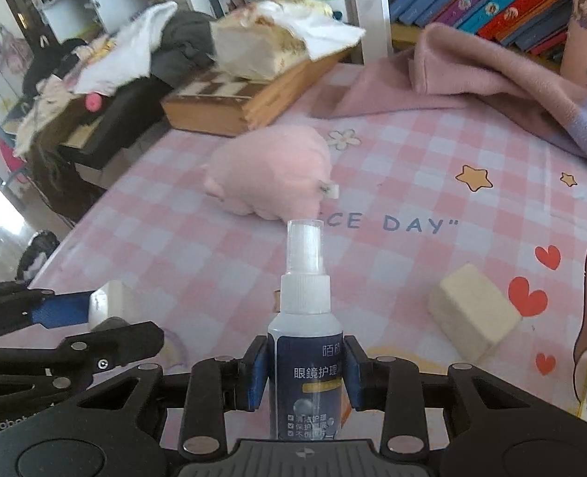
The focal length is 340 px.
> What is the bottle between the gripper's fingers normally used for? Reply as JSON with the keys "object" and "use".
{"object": "spray bottle", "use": "spraying liquid as a mist"}
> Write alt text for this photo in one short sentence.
A black gripper reaches around a bottle on a table with a patterned cloth, with a block and other items nearby.
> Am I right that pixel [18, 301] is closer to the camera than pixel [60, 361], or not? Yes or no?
No
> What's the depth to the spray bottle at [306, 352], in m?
Depth: 0.118 meters.
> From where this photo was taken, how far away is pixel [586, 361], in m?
Approximately 0.166 meters.
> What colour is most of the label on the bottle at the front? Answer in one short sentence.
Most of the label is dark blue.
